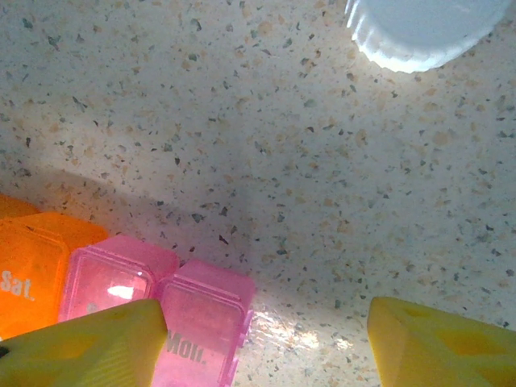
**fingers to the pink cells at pixel (121, 277) how far**
about 0.044 meters

**How far would my fingertips travel in a straight line to get to the white cap at pixel (419, 27)?**
about 0.090 meters

